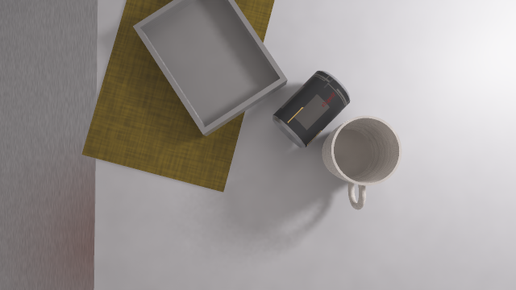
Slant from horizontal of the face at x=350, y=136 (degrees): 0
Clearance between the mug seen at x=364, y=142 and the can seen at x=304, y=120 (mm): 12
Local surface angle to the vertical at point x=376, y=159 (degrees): 5
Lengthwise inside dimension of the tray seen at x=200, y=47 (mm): 199
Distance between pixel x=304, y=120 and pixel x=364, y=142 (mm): 134
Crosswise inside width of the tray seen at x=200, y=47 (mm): 148
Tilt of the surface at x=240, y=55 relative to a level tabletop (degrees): 0
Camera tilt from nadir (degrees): 3
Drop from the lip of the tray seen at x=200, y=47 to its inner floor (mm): 25
